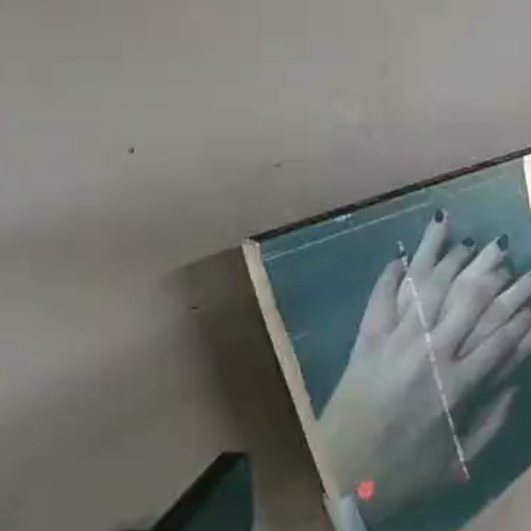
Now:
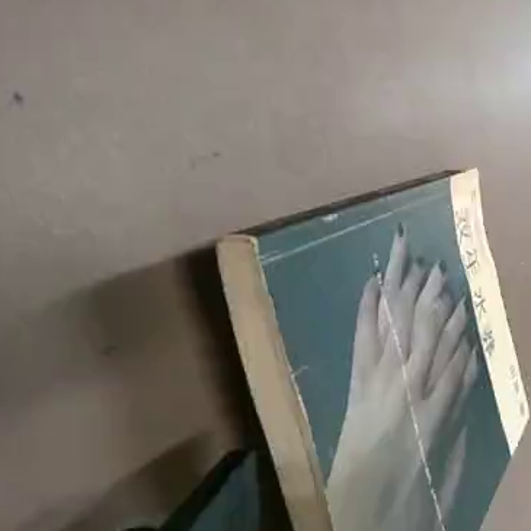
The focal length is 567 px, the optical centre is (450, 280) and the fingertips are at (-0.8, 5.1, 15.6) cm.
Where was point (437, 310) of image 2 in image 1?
[486, 283]
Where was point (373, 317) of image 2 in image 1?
[392, 293]
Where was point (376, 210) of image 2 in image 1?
[409, 202]
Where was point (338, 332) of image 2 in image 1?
[348, 305]
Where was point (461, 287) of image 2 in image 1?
out of view
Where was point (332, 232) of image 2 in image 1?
[344, 229]
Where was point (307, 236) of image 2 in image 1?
[313, 236]
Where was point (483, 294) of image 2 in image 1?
out of view
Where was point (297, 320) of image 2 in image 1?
[298, 300]
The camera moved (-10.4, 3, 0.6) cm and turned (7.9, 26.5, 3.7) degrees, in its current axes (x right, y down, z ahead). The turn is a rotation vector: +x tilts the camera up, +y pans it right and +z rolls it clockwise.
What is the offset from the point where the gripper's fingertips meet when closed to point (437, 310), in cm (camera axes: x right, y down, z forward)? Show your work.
Match in image 1: (486, 283)
Lens distortion: small
With the camera's turn undone = (486, 283) rotated by (-7.9, -26.5, -3.7) degrees = (212, 373)
Shift in x = 212 - 437 = -225 px
Pixels from centre = 212 - 450 = -238 px
Depth = (focal length × move right - pixels from centre × move ahead) / shift = (567 × (-10.4) - (-238) × 0.6) / (-225) = (-5896.8 - (-142.8)) / (-225) = -5754 / (-225) = 25.6 cm
Right of the camera = (x - centre x) × depth / focal length = (437 - 450) × 25.6 / 567 = -0.6 cm
Down from the camera = (y - centre y) × depth / focal length = (310 - 280) × 25.6 / 567 = 1.4 cm
Offset = (right, down, depth) - fingertips = (-0.6, 1.4, 25.6) - (-0.8, 5.1, 15.6) = (0.2, -3.7, 10.0) cm
Between the fingers? no
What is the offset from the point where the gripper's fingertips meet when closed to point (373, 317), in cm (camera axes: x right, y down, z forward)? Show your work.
Match in image 1: (392, 293)
Lens distortion: small
With the camera's turn undone = (392, 293) rotated by (-7.9, -26.5, -3.7) degrees = (92, 397)
Shift in x = 92 - 373 = -281 px
Pixels from centre = 92 - 450 = -358 px
Depth = (focal length × move right - pixels from centre × move ahead) / shift = (567 × (-10.4) - (-358) × 0.6) / (-281) = (-5896.8 - (-214.8)) / (-281) = -5682 / (-281) = 20.2 cm
Right of the camera = (x - centre x) × depth / focal length = (373 - 450) × 20.2 / 567 = -2.7 cm
Down from the camera = (y - centre y) × depth / focal length = (317 - 280) × 20.2 / 567 = 1.3 cm
Offset = (right, down, depth) - fingertips = (-2.7, 1.3, 20.2) - (-0.8, 5.1, 15.6) = (-1.9, -3.8, 4.6) cm
Between the fingers? no
